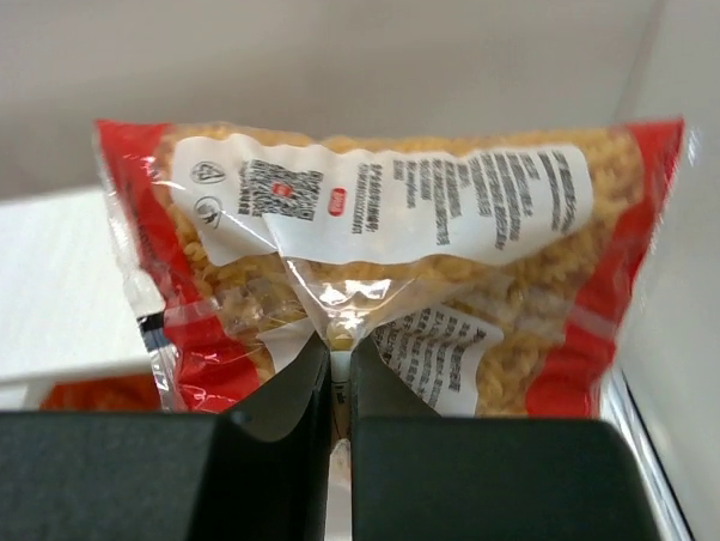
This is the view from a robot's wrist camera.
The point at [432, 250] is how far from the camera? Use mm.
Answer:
about 120 millimetres
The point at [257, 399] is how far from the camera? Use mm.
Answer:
about 85 millimetres
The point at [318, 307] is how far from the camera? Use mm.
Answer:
about 121 millimetres
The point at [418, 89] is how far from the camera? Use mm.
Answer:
about 528 millimetres
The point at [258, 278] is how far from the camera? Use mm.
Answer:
about 133 millimetres
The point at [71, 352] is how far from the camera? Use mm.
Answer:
about 361 millimetres
